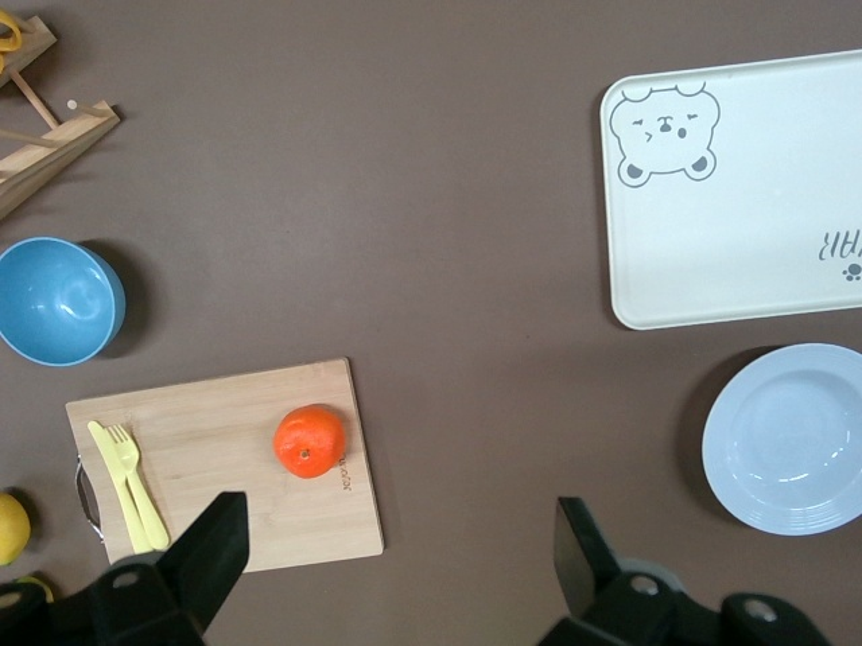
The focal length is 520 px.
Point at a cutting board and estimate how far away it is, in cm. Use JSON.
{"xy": [202, 434], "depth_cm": 59.3}
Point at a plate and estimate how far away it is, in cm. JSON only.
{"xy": [783, 436], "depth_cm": 59.1}
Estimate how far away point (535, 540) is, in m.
0.621
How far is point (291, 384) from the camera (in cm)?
58.3
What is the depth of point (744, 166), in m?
0.551
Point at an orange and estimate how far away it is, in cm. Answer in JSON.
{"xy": [310, 440], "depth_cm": 53.3}
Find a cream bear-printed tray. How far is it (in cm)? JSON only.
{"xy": [734, 162], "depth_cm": 55.0}
